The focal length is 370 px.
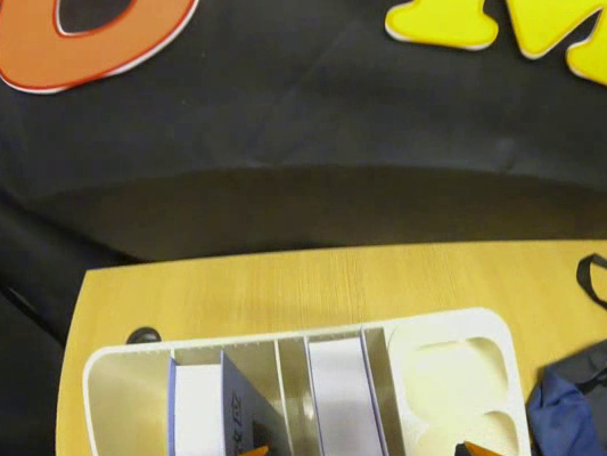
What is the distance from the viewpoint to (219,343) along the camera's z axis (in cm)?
25.5

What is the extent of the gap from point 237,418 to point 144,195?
1.216 feet

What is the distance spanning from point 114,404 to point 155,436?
0.09 m

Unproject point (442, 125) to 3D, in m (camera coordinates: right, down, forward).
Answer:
(0.151, -0.139, 0.385)

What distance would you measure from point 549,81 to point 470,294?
34.8 cm

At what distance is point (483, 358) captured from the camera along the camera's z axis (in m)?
0.24

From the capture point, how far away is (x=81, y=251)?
531mm

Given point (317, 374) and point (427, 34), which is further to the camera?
point (427, 34)

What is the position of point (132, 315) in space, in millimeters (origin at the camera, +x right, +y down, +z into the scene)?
(-254, 128, 479)

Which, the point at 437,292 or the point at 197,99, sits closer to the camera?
the point at 197,99

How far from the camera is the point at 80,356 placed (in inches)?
17.03

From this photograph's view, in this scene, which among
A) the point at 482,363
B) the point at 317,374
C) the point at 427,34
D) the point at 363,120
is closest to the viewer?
the point at 317,374

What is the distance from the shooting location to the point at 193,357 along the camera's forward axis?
0.854 ft

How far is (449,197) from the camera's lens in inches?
18.33

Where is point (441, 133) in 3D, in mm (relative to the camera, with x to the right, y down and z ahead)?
(153, -131, 394)

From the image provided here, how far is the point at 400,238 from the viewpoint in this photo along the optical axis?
0.54 m

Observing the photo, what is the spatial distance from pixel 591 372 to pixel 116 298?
27.12 inches

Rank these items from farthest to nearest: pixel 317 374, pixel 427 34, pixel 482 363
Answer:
pixel 427 34
pixel 482 363
pixel 317 374

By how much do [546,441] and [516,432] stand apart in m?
0.19

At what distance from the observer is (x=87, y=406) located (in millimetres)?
220

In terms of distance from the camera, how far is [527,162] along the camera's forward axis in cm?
41.1

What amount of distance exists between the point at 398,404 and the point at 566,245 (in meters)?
0.52
